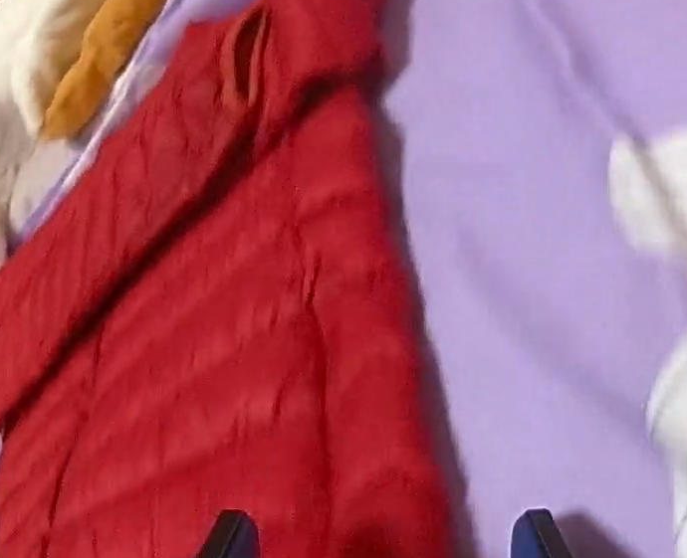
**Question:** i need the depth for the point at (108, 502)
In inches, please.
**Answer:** 8.8 inches.

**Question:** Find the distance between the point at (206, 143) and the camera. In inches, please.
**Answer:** 11.2 inches.

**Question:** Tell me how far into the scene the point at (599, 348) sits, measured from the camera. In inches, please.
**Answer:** 4.9 inches.

